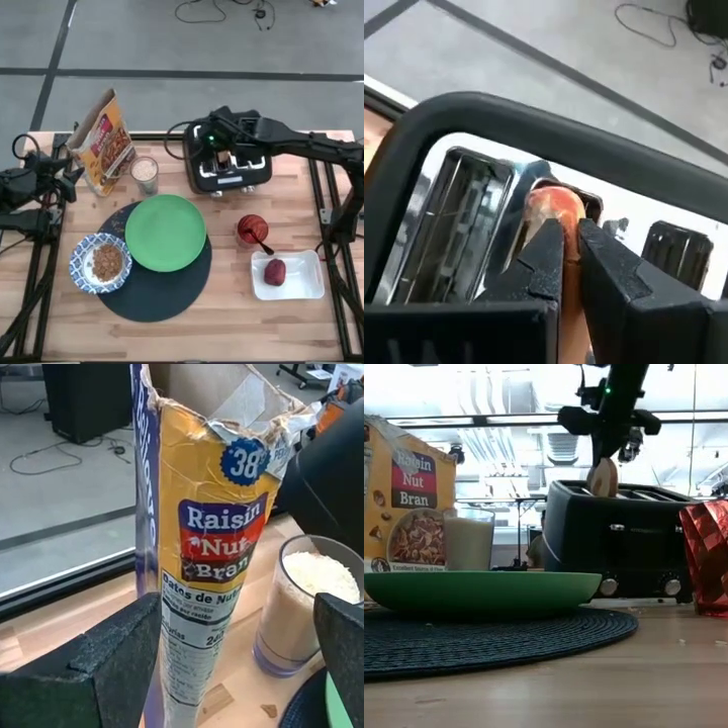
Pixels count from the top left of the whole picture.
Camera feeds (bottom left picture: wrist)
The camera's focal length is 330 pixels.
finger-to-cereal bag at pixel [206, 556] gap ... 2.3 cm
